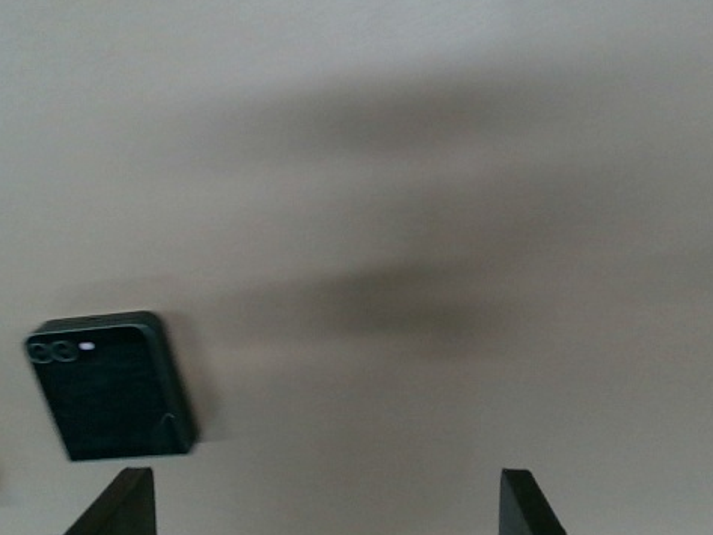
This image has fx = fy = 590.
> Depth reading at the small squarish black phone located at (x=110, y=386)? Reply in plain English.
The small squarish black phone located at (x=110, y=386) is at a depth of 30.9 centimeters.
> Could you figure out which of the spot at (x=64, y=175) and the spot at (x=712, y=112) is farther away? Reply in plain English.
Of the spot at (x=64, y=175) and the spot at (x=712, y=112), the camera is farther from the spot at (x=64, y=175).
> Distance, the small squarish black phone located at (x=110, y=386) to the spot at (x=211, y=155)? Reply in plain English.
The 3D distance between the small squarish black phone located at (x=110, y=386) and the spot at (x=211, y=155) comes to 13.6 centimeters.
